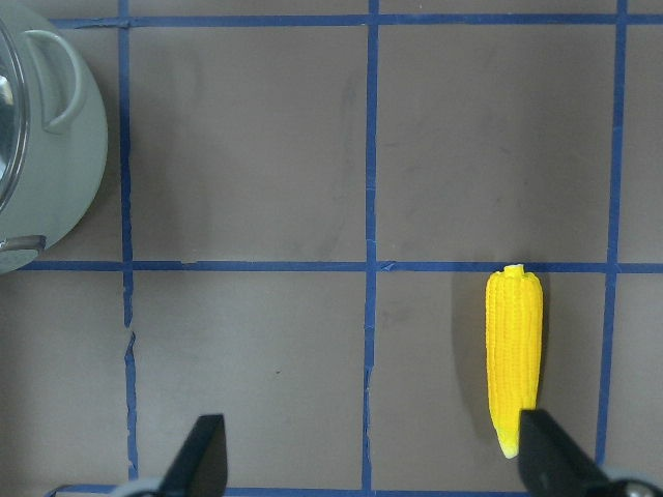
- left/right distance from the fingertips to the corn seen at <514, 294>
- right 5.8 inches
- State whether the pot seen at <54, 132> appears left or right of the gripper.
- left
- Robot, how far are your fingertips from the lid seen at <12, 82>?
- 13.6 inches
- Looking through the gripper camera, what's the vertical distance between the gripper's aim line and the pot?
- up 4.9 inches
